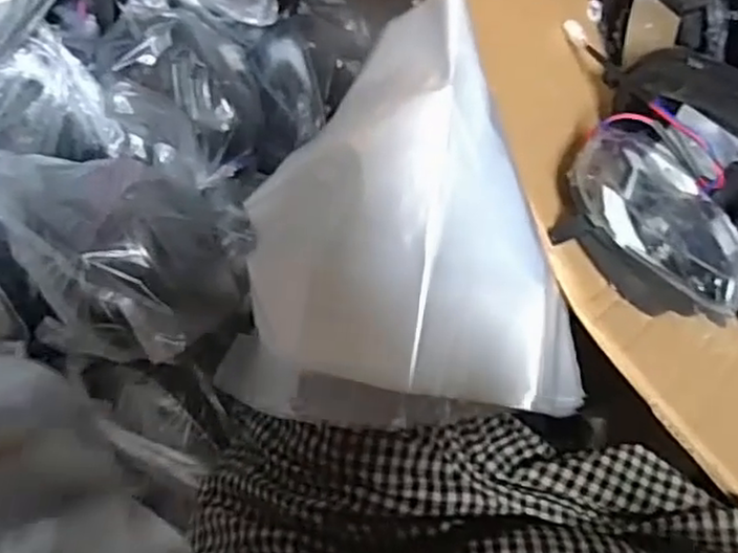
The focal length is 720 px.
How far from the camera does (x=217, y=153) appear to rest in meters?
0.625

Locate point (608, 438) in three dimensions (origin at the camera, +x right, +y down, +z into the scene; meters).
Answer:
(0.254, 0.171, 0.762)

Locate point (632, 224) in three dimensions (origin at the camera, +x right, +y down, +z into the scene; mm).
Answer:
(173, -34, 467)

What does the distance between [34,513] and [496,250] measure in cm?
26.2

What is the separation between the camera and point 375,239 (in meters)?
0.404

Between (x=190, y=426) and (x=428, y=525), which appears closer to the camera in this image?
(x=428, y=525)

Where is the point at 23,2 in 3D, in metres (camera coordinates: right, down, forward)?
(-0.254, -0.202, 0.539)

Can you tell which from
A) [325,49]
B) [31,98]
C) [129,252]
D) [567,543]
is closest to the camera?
[567,543]

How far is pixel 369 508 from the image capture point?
41.7 cm

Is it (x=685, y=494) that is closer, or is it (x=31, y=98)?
(x=685, y=494)

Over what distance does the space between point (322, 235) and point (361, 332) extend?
6.0cm

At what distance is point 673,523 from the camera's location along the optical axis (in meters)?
0.414

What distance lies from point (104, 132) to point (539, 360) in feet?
1.375

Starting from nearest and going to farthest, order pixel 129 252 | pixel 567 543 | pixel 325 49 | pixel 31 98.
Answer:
pixel 567 543 < pixel 129 252 < pixel 31 98 < pixel 325 49

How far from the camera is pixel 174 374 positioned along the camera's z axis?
24.29 inches

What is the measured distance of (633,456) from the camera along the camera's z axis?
43.8cm

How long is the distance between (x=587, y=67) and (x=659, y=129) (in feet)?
0.341

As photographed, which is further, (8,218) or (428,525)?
(8,218)

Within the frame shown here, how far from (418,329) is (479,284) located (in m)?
0.046

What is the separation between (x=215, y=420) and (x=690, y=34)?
49.4 centimetres

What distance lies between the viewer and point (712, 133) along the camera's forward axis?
1.638 feet

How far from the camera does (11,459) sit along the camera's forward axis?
0.318 metres

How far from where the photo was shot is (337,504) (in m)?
0.420
